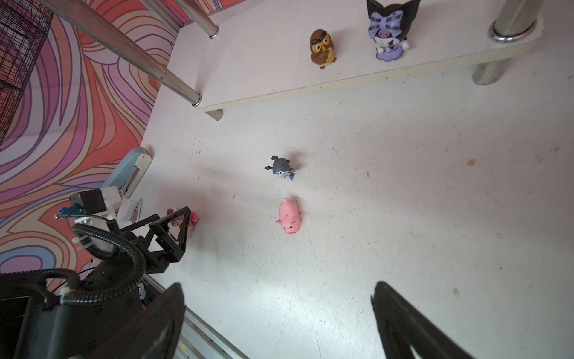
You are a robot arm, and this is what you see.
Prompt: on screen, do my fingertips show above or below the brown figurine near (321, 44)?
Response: below

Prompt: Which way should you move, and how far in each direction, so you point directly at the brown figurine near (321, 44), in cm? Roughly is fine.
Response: right by 6 cm and up by 12 cm

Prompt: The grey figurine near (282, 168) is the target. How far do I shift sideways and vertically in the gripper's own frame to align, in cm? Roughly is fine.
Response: right by 1 cm and down by 4 cm

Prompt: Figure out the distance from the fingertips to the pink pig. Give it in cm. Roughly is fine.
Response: 21 cm

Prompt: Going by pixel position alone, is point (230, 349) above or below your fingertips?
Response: below

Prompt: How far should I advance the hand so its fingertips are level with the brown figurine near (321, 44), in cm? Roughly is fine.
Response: 24 cm

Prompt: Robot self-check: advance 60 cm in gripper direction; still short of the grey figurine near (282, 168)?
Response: no

